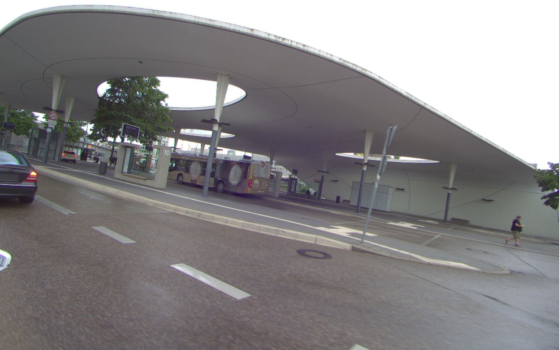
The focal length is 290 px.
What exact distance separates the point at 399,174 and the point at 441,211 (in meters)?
7.69

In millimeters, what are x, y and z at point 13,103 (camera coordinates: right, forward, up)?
(-39017, 42005, 11208)

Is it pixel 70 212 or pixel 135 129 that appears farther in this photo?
pixel 135 129

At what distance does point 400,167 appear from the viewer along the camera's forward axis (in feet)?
139

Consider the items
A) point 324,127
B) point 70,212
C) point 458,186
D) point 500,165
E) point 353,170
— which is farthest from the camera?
point 353,170

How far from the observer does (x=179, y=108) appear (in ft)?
106

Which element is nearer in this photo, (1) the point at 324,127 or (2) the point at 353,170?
(1) the point at 324,127

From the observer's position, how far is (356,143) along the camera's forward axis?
1169 inches

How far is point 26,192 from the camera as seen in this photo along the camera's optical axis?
6.87 meters

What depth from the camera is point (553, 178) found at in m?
25.1

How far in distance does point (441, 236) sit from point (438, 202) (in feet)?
94.5

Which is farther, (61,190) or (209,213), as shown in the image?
(61,190)

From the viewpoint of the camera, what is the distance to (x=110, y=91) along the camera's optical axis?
24764 mm

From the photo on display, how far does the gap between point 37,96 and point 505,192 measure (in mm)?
58614

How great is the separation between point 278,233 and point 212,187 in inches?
714

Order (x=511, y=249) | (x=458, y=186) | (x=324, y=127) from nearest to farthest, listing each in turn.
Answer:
(x=511, y=249) < (x=324, y=127) < (x=458, y=186)

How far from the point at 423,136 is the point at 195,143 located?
41.1 metres

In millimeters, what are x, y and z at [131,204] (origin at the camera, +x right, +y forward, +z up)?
(-5755, 11099, -781)

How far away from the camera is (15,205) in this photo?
25.5ft

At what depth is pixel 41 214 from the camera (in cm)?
708

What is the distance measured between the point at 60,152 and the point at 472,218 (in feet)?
167

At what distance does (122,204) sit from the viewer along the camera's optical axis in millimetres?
10413

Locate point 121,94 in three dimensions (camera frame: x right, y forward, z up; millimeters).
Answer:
(-13717, 24761, 7279)
